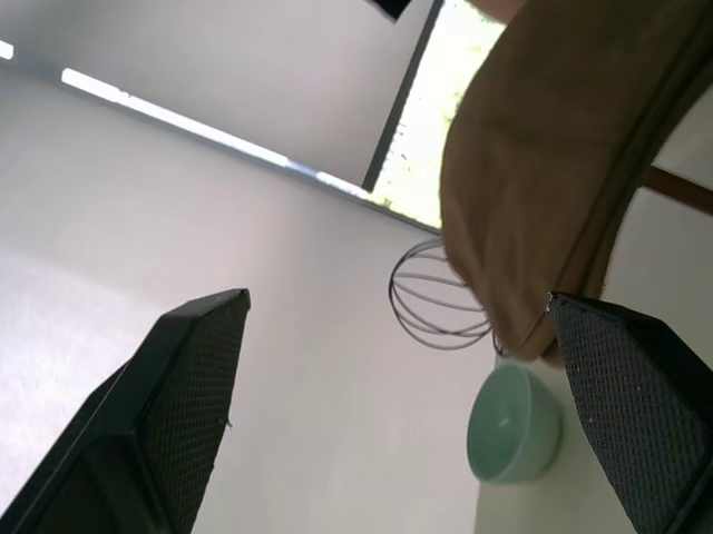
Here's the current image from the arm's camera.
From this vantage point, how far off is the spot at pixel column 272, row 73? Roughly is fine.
~0.88 meters.
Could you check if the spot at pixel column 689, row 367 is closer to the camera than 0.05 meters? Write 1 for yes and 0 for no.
0
